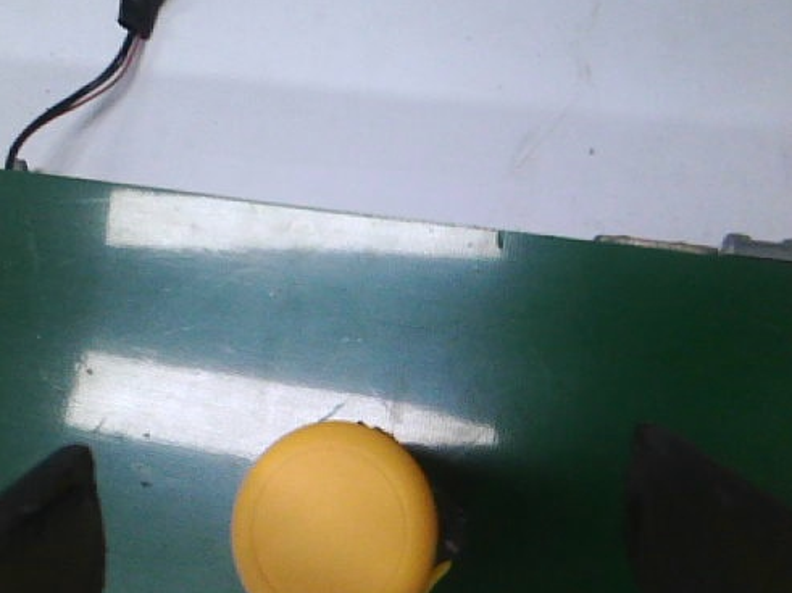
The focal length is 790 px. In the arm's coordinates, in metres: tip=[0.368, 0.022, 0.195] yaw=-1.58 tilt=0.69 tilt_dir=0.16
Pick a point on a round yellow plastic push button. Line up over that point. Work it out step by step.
Round yellow plastic push button: pixel (336, 529)
Where the gripper would land: (391, 505)
Offset right in the image: about -0.010 m
Offset up in the image: about -0.004 m
Image right, in the arm's axes = (cos(yaw), sin(yaw)) = (cos(-1.58), sin(-1.58)) = (-0.009, -1.000)
Image up, in the arm's axes = (-sin(yaw), cos(yaw)) = (1.000, -0.009)
Move = offset right * image right + offset up * image up = -0.010 * (-0.009, -1.000) + (-0.004) * (1.000, -0.009) = (-0.004, 0.010) m
New position = tip + move = (0.368, 0.022) + (-0.004, 0.010) = (0.364, 0.032) m
Length of the move = sqrt((-0.004)^2 + 0.010^2) = 0.011 m
Lined up before the move (within 0.02 m)? 0.011 < 0.02, so yes
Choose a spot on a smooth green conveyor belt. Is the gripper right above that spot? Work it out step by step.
Smooth green conveyor belt: pixel (39, 302)
Where the gripper would land: (391, 505)
Offset right in the image: about -0.115 m
Offset up in the image: about 0.066 m
Image right, in the arm's axes = (cos(yaw), sin(yaw)) = (cos(-1.58), sin(-1.58)) = (-0.009, -1.000)
Image up, in the arm's axes = (-sin(yaw), cos(yaw)) = (1.000, -0.009)
Move = offset right * image right + offset up * image up = -0.115 * (-0.009, -1.000) + 0.066 * (1.000, -0.009) = (0.067, 0.114) m
New position = tip + move = (0.368, 0.022) + (0.067, 0.114) = (0.435, 0.136) m
Length of the move = sqrt(0.067^2 + 0.114^2) = 0.132 m
Lined up (within 0.02 m)? 0.132 >= 0.02, so no
